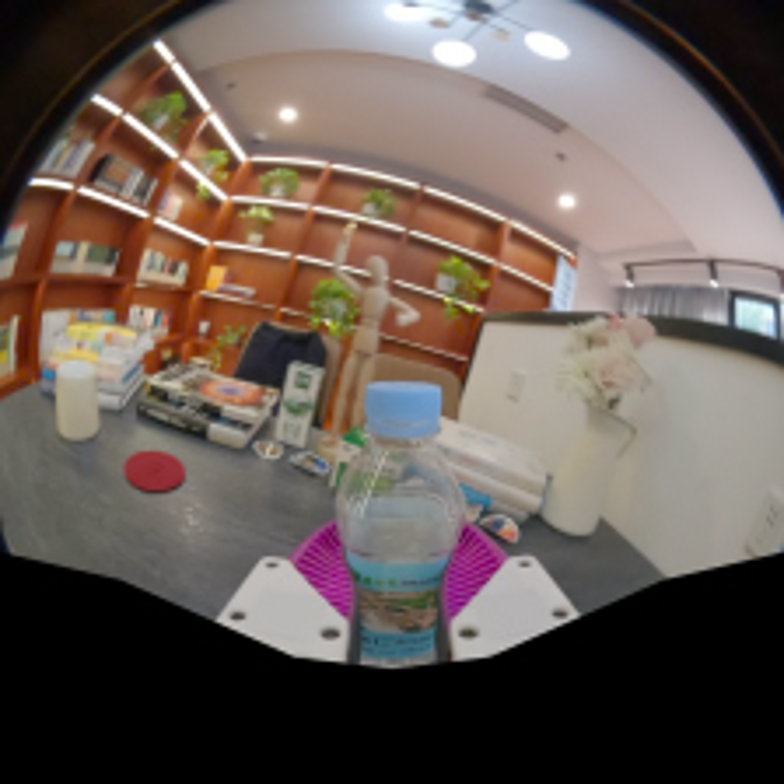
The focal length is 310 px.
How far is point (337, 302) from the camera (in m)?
2.189
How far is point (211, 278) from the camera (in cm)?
210.7
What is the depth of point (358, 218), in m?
2.111
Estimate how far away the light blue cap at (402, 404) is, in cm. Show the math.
True span ≈ 1.7 cm
Edges: (402, 383), (402, 435)
Apparent span = 435 - 383 = 52 px
Distance = focal length · true span / apparent span = 310 · 1.7 / 52 = 10.1 cm
